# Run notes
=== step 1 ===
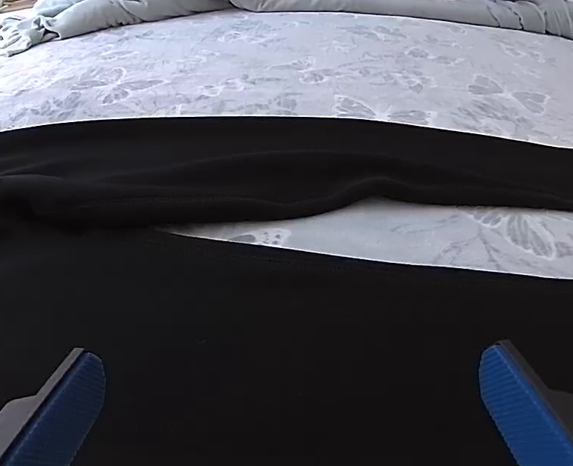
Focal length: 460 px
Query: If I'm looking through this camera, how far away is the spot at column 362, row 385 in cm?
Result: Around 23.5 cm
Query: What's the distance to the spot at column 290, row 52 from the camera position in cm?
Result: Around 74.7 cm
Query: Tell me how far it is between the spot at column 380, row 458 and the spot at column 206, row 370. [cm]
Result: Around 10.3 cm
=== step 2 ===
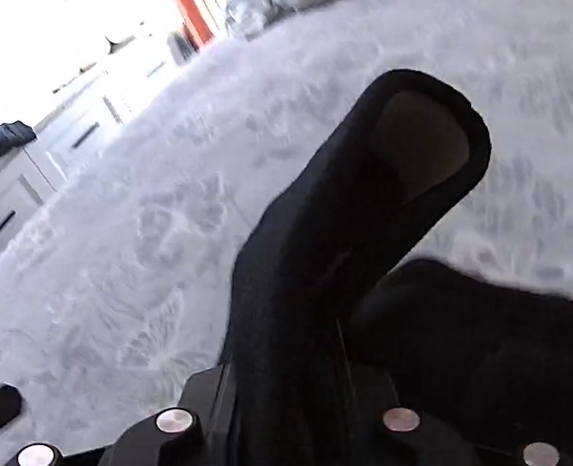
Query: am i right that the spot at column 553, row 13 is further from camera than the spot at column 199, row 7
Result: No
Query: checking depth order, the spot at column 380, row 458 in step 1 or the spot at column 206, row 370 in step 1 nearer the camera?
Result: The spot at column 380, row 458 in step 1
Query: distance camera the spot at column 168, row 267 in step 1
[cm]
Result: Around 30.2 cm
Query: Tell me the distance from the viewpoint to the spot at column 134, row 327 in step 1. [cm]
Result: Around 26.3 cm
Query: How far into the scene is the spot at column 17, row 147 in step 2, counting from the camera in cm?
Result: Around 135.0 cm
